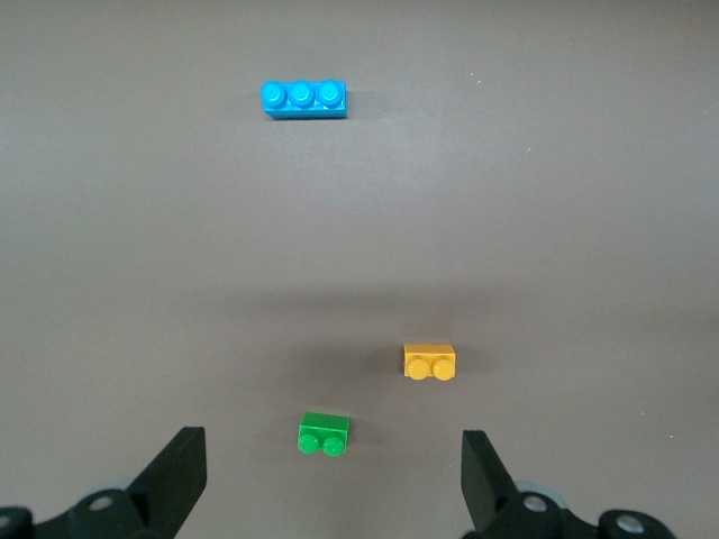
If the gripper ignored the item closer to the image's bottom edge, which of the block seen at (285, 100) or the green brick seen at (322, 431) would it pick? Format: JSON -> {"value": "the block"}
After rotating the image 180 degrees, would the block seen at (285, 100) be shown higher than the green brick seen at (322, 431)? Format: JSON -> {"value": "no"}
